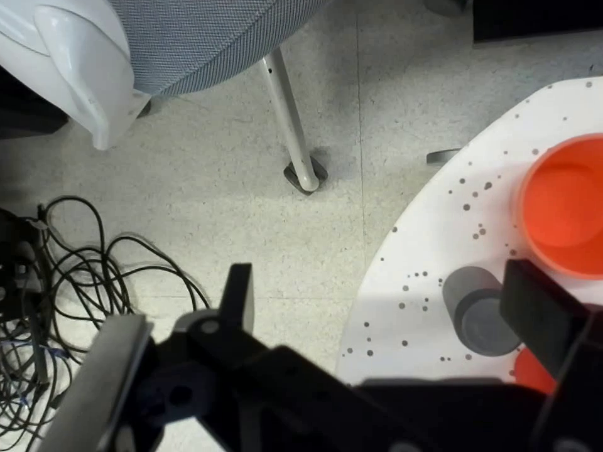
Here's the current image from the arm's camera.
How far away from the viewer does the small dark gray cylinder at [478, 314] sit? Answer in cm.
17.7 cm
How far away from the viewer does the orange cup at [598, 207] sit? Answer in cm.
20.8 cm
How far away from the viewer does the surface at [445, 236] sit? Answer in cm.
23.9 cm
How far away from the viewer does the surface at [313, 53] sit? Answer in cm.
79.0 cm
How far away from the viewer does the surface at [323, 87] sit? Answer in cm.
78.9 cm
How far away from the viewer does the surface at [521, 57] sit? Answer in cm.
71.3 cm
